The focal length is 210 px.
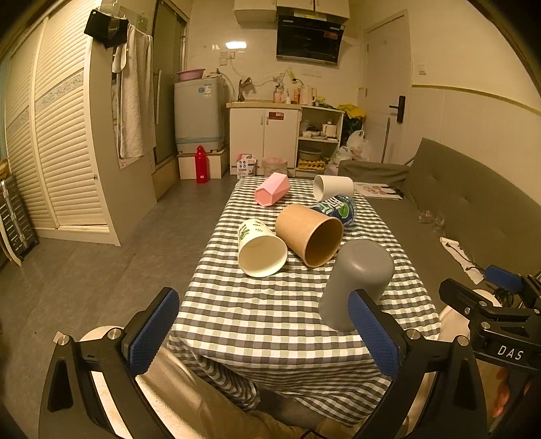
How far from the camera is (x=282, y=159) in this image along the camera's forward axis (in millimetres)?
2003

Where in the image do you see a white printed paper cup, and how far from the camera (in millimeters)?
(260, 248), 285 millimeters

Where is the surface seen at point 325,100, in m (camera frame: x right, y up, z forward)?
(0.728, 1.527, 2.000)

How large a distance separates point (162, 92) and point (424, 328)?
2.136 metres

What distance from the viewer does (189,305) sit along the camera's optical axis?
0.250 metres

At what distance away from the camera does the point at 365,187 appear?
1173 mm

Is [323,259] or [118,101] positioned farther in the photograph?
[118,101]

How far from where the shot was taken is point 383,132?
1.575m

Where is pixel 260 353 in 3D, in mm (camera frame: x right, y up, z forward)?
(-3, -134, 200)

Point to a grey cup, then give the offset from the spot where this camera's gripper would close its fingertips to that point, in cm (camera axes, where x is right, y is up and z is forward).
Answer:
[357, 282], offset (9.2, -1.5, 5.2)

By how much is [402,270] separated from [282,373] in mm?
265

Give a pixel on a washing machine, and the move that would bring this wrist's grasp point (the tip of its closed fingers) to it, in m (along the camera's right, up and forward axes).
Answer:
[198,115], offset (-0.615, 1.144, 1.576)

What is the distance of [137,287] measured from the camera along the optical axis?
85.8 cm

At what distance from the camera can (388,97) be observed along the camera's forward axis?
54.02 inches

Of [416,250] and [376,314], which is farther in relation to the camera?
[416,250]

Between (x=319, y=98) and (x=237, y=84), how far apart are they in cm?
93.8

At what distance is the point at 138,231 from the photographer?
4.089 ft

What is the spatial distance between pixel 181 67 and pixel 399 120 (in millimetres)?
2279

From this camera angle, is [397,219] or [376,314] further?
[397,219]

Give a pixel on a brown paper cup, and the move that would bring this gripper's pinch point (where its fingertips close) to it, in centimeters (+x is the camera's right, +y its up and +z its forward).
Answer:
(309, 235), offset (6.6, 2.9, 15.3)

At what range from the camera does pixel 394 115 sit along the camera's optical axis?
53.03 inches

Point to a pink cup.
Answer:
[272,193]

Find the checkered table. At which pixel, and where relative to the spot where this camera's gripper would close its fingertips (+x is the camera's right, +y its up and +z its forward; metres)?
(271,311), offset (0.011, -0.066, 0.118)
